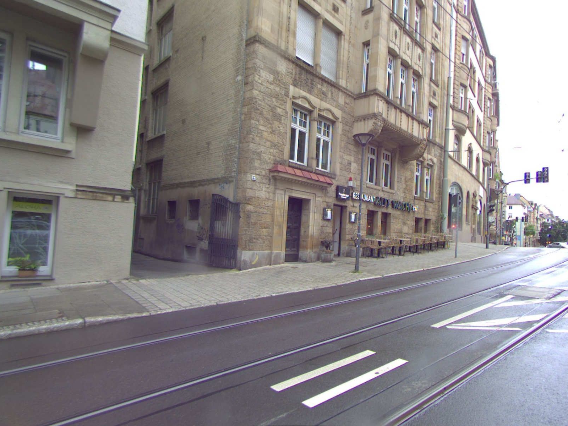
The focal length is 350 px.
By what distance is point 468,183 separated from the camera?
94.2 ft

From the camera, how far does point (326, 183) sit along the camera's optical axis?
13305 millimetres

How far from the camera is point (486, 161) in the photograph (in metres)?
34.8

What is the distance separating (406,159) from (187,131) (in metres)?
11.5

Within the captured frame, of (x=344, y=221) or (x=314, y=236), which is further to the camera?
(x=344, y=221)

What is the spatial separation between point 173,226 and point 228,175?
431 cm

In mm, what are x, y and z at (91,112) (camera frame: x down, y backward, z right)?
(-2139, -7944, -4267)

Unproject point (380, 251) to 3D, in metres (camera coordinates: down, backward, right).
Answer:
(1.71, -15.95, 4.44)

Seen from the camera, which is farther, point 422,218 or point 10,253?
point 422,218

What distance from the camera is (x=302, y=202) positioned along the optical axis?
1315cm

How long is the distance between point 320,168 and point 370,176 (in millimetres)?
4052

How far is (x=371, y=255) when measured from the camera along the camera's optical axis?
14763 millimetres

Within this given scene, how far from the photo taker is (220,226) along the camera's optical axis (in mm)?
11640

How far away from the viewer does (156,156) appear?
16546mm

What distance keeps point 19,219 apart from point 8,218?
20cm

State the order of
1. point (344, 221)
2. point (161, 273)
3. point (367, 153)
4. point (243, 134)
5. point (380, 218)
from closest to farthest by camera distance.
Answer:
1. point (161, 273)
2. point (243, 134)
3. point (344, 221)
4. point (367, 153)
5. point (380, 218)

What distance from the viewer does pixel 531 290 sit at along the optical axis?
7.54m

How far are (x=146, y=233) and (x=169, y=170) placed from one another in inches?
128

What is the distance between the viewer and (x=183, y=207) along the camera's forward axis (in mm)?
13803

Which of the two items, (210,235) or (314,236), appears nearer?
(210,235)

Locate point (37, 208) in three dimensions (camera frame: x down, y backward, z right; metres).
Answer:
(-0.09, -7.80, -5.34)

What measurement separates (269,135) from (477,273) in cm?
771

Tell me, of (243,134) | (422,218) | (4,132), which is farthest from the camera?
(422,218)
